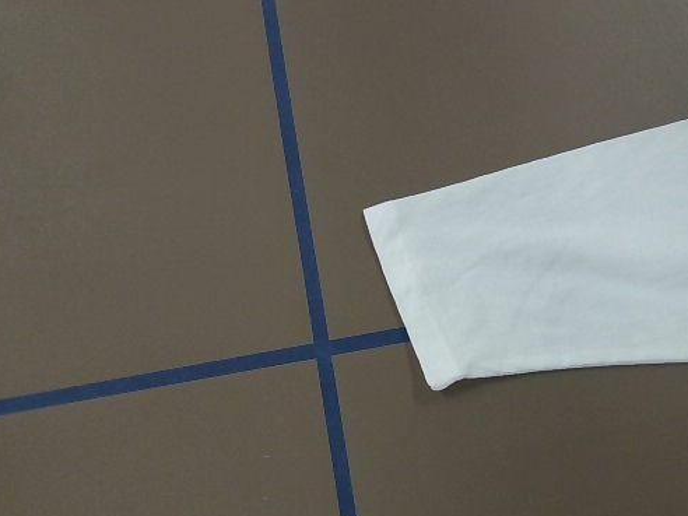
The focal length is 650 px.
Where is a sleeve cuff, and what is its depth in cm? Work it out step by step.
Position in the image: (411, 284)
Edge pixels: (376, 206), (447, 385)
Span in pixels = √((447 − 376)² + (385 − 206)²) = 193 px
True span ≈ 12.8 cm
Depth = focal length × true span ÷ span in pixels = 650 × 12.8 ÷ 193 = 43.1 cm
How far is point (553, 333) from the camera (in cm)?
42.3
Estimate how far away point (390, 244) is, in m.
0.436
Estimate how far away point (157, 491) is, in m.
0.408
